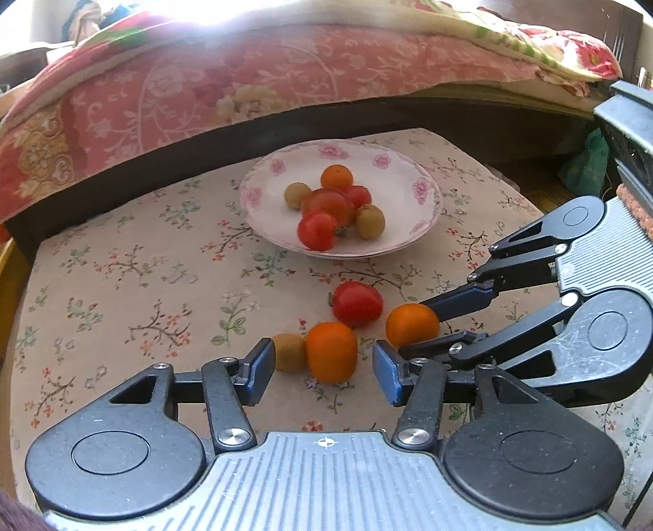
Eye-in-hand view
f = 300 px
Can you see whether the spot at pixel (551,217) or the spot at pixel (242,297) is farther from the camera?
(A) the spot at pixel (242,297) (B) the spot at pixel (551,217)
A
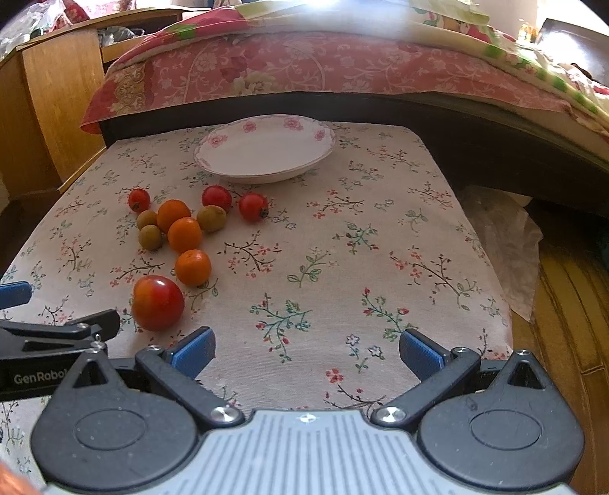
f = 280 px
Can you see whether the spot at pixel (247,141) or the spot at pixel (420,364) is farther from the camera?
(A) the spot at pixel (420,364) (B) the spot at pixel (247,141)
B
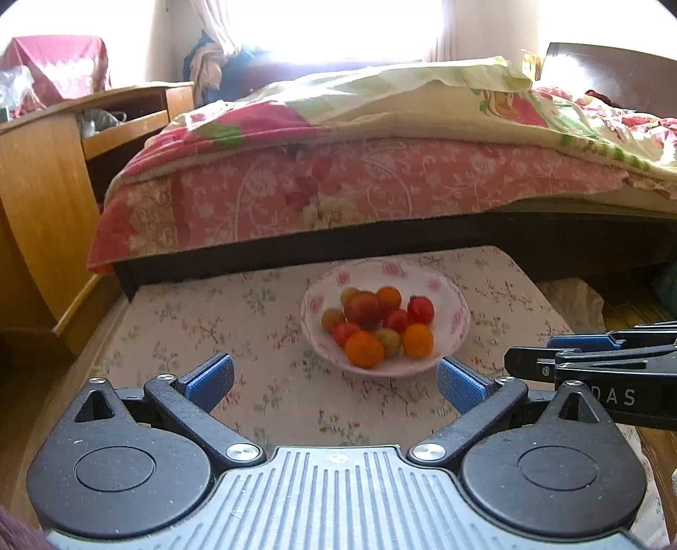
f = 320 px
Can you see whether the spot at pixel (604,215) or the spot at pixel (206,98) is farther from the camera?
(A) the spot at pixel (206,98) (B) the spot at pixel (604,215)
A
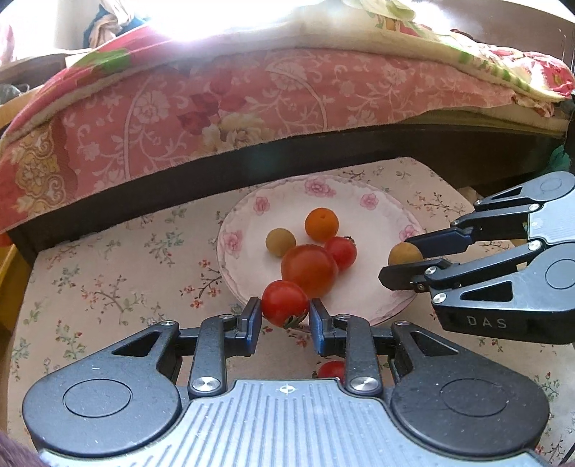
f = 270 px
Can you see whether the spot at pixel (391,110) or the spot at pixel (235,331) is farther from the camera?
(A) the spot at pixel (391,110) (B) the spot at pixel (235,331)
A
